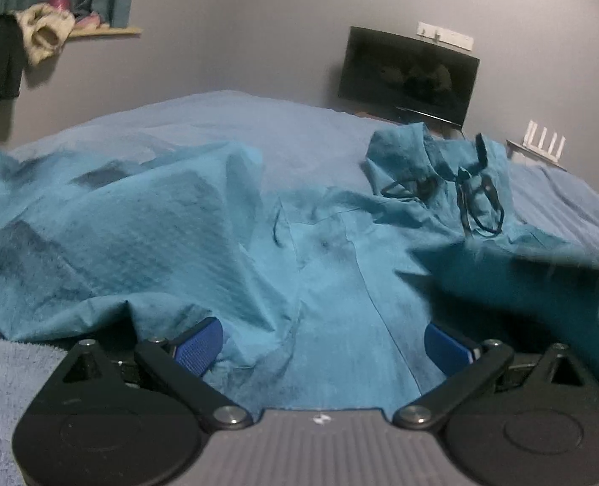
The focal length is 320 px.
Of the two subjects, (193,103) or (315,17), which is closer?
(193,103)

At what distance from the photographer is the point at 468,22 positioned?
1.471 metres

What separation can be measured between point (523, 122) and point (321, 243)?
7.086ft

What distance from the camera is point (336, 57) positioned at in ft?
6.297

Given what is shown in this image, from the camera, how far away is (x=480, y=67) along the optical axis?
1.594 metres

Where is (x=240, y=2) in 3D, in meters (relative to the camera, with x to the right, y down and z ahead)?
(-0.496, -1.886, 1.912)

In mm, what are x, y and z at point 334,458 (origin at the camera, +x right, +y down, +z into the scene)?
(6, 39, 47)

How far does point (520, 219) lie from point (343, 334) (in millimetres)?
531

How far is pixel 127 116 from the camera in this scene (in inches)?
25.66

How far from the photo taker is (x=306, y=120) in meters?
0.828

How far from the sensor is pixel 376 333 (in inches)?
8.89

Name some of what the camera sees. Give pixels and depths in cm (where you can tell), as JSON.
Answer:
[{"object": "white router", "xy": [542, 139], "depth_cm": 161.3}, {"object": "bed", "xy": [230, 114]}, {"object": "teal zip jacket", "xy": [335, 270], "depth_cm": 27.8}, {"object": "dark TV", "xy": [407, 76], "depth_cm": 171.6}]

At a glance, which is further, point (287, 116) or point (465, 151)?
point (287, 116)

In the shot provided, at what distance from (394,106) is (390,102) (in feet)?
0.122

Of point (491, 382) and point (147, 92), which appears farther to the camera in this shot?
point (147, 92)

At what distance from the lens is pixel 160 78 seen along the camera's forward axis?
73.71 inches

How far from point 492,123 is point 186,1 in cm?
236.8

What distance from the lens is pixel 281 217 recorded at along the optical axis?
340 mm
